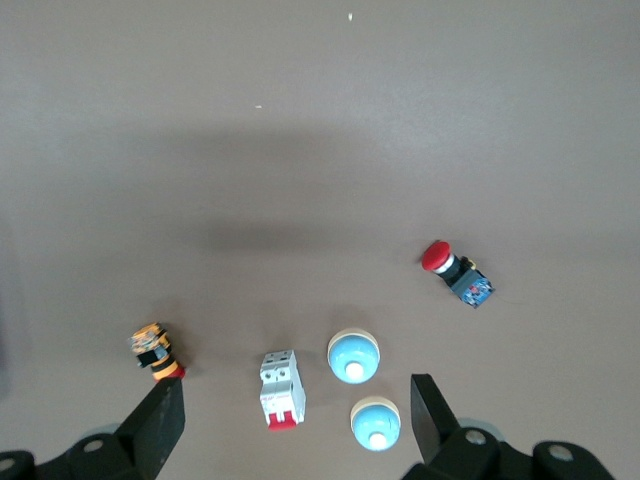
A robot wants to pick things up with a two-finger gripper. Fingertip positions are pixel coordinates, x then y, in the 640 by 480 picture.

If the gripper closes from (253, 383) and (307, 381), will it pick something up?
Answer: Yes

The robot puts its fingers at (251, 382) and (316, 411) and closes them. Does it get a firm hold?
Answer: Yes

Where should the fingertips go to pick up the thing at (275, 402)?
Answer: [[246, 390], [317, 390]]

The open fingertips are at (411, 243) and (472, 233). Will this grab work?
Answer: No

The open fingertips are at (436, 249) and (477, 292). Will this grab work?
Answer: No

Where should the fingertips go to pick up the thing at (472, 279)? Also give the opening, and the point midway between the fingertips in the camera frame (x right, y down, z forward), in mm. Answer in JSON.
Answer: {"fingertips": [[438, 289], [474, 251]], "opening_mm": 59, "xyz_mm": [153, 33, 442]}

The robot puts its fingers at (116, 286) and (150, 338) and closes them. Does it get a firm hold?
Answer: No

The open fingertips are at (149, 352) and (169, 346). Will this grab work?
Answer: No

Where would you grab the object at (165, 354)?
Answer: [[130, 356], [188, 341]]

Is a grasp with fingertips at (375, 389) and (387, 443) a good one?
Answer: Yes

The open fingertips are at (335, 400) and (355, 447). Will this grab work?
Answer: No

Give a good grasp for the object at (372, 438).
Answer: [[342, 423], [407, 413]]

